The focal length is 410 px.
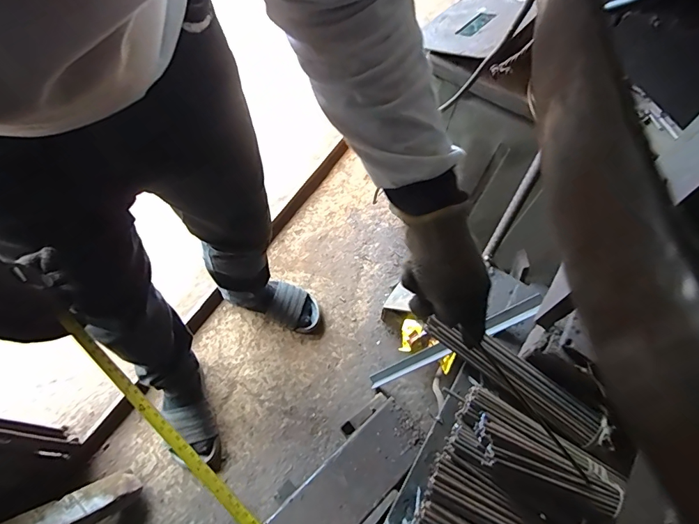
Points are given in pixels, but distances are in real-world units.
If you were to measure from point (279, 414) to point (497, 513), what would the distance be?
1.813 feet

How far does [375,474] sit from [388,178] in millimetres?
484

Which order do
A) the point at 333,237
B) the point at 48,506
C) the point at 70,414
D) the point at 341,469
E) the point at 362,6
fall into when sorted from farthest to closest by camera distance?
the point at 333,237 > the point at 70,414 > the point at 48,506 > the point at 341,469 > the point at 362,6

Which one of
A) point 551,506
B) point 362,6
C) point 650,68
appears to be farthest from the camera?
point 551,506

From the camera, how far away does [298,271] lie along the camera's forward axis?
3.628 ft

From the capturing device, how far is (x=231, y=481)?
858mm

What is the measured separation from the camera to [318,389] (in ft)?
3.147

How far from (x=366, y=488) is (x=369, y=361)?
15.19 inches

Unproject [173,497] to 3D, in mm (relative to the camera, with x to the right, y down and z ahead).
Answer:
(-360, 481, 841)

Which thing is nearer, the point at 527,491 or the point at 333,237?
the point at 527,491

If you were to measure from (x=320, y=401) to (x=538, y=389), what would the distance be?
52.6 cm

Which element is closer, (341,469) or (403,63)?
(403,63)

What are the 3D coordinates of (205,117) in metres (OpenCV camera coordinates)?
(-0.198, -0.199, 0.566)

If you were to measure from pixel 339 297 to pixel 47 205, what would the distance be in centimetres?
69.3

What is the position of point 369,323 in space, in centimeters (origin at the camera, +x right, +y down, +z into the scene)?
(5.0, 15.7, 104.8)

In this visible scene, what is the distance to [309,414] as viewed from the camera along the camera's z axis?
936mm

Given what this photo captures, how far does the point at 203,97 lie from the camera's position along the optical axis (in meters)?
0.553

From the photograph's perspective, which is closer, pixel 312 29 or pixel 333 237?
pixel 312 29

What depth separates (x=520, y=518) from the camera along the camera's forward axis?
495 millimetres

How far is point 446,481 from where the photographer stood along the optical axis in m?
0.499

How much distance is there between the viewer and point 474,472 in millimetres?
504

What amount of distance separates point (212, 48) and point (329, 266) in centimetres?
66.6

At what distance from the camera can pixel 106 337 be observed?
0.715 metres
